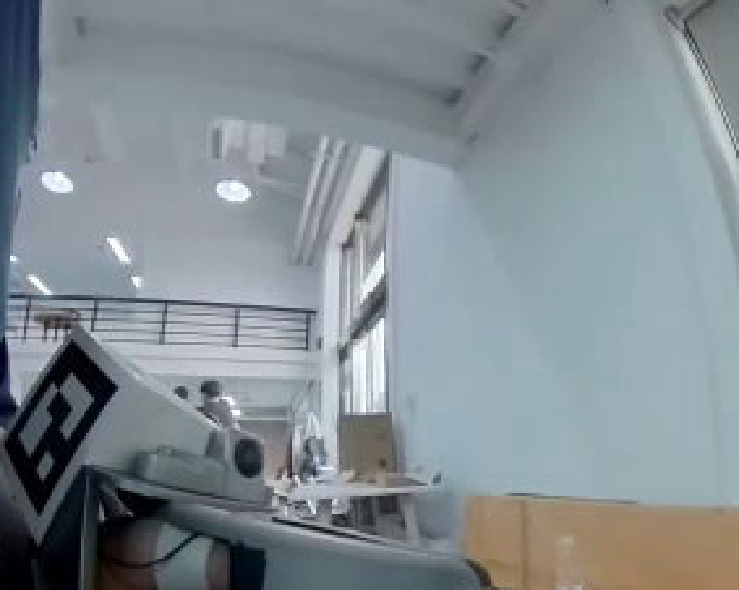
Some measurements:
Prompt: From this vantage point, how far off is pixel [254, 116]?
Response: About 2041 mm.

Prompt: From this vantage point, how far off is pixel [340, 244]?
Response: About 7662 mm.

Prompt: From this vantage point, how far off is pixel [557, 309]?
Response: About 1255 mm.

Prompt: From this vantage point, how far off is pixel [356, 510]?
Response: About 2434 mm.

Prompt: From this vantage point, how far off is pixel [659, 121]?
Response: About 953 mm.

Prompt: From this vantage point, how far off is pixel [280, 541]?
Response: About 116 mm.

